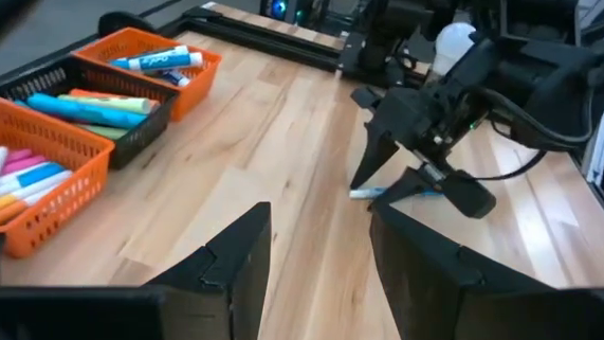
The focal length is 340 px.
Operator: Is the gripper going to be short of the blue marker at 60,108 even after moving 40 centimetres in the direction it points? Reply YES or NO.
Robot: NO
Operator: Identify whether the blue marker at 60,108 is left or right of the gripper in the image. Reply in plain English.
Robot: Left.
